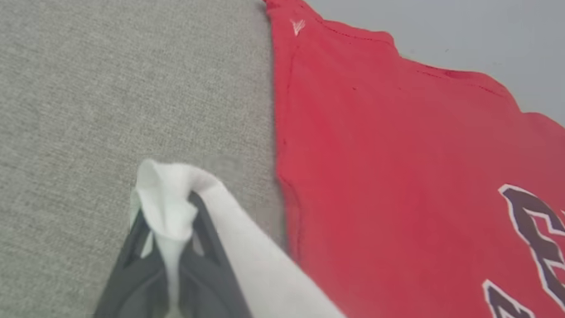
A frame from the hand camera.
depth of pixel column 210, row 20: 26.1 cm
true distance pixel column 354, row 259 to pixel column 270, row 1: 21.9 cm
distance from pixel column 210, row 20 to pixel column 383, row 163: 13.8 cm
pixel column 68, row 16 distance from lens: 19.2 cm
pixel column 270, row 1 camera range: 31.4 cm
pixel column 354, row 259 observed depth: 16.9 cm
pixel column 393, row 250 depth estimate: 18.4 cm
